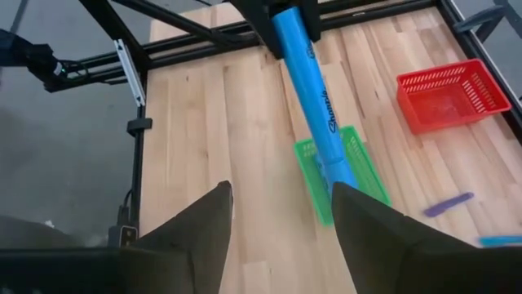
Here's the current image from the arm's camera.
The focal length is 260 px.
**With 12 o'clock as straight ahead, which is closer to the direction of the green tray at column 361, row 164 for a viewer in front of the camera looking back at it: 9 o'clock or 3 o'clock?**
9 o'clock

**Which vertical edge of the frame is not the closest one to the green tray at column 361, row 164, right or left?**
left

